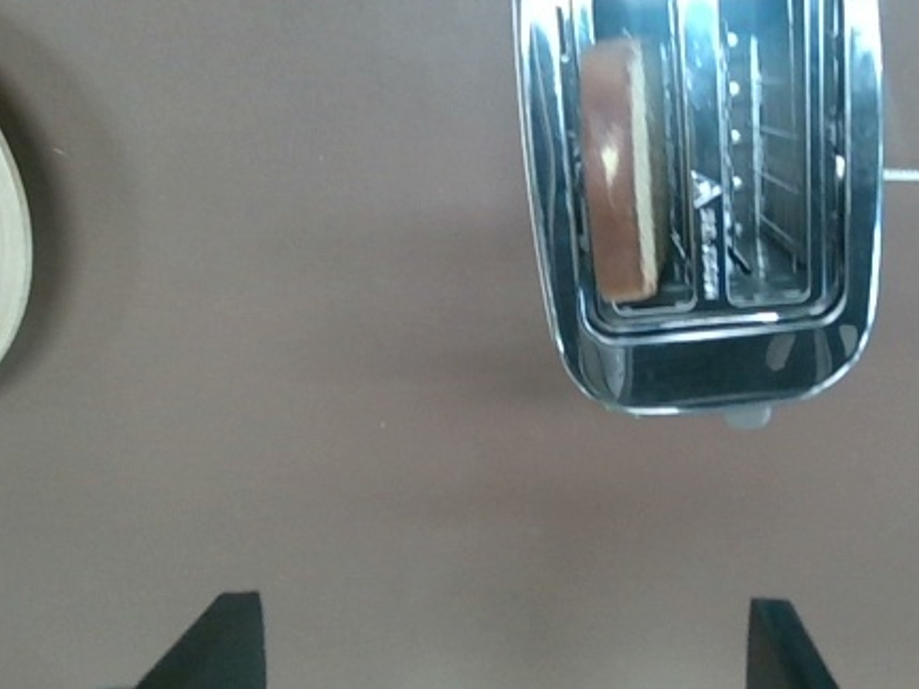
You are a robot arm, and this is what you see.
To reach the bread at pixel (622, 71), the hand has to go right.
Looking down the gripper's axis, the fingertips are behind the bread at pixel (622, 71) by 0.162 m.
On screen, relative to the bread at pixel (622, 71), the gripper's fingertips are lower.
